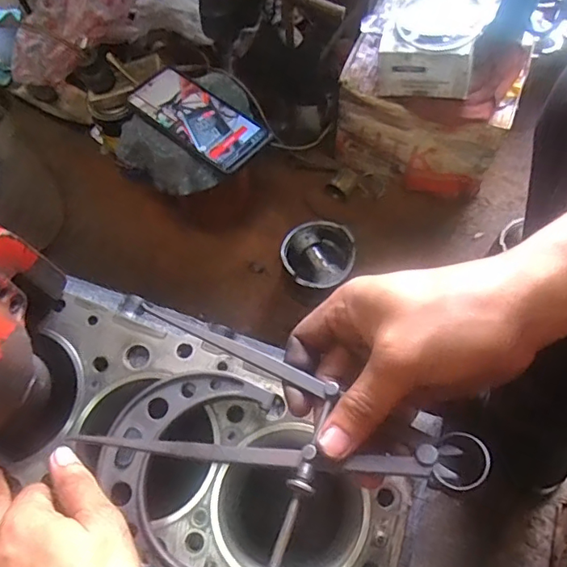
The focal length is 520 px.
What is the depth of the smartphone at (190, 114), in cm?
59.1
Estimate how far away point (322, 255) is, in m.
0.66
